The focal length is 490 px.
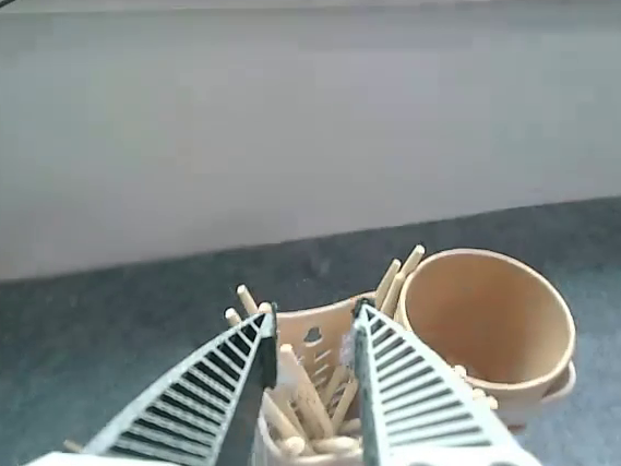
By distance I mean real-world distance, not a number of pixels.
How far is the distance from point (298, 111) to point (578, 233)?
33.2 centimetres

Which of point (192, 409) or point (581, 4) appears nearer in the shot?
point (192, 409)

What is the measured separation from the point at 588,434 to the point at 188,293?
0.341 metres

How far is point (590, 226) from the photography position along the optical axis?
1.765ft

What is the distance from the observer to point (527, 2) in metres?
0.383

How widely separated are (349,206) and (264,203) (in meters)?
0.087

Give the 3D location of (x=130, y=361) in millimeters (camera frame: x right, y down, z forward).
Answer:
(-145, 104, 393)

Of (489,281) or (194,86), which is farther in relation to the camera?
(194,86)

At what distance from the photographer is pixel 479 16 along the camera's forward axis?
0.384m

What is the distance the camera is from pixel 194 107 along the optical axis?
0.385m

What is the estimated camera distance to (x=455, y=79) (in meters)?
0.419

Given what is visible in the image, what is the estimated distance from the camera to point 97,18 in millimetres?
326

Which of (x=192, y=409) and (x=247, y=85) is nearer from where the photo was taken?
(x=192, y=409)

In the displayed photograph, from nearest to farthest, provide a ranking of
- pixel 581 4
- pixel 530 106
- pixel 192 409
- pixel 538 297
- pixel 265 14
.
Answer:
1. pixel 192 409
2. pixel 538 297
3. pixel 265 14
4. pixel 581 4
5. pixel 530 106

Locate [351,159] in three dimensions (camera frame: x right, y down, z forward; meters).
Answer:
(0.038, -0.067, 0.455)

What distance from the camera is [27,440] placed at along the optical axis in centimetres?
34.5

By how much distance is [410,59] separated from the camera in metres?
0.397

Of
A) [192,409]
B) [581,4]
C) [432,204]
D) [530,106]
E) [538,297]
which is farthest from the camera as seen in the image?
[432,204]

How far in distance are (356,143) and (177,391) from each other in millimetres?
371

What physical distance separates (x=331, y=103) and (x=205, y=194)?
0.454 ft

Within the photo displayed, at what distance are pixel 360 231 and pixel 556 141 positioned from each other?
0.210 m

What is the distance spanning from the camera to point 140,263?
0.472 m

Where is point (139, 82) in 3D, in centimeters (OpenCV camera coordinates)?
(-12.5, -11.0, 36.1)
